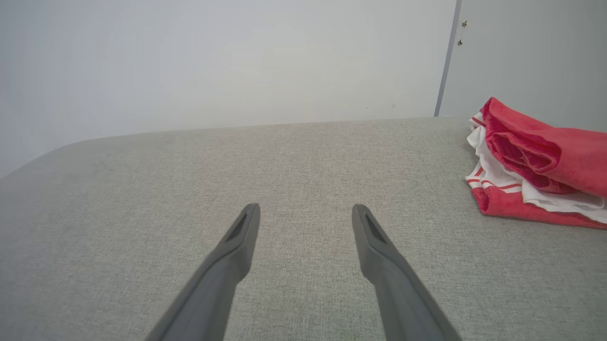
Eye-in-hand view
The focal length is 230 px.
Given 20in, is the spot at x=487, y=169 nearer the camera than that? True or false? true
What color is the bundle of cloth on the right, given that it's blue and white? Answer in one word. Red
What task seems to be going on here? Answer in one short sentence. The gripper seems to be about to pick up or fold some cloth.
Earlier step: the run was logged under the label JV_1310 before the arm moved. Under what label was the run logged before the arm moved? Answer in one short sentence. The run was logged under the label JV_1310.
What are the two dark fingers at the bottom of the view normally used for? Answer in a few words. Gripping and holding objects
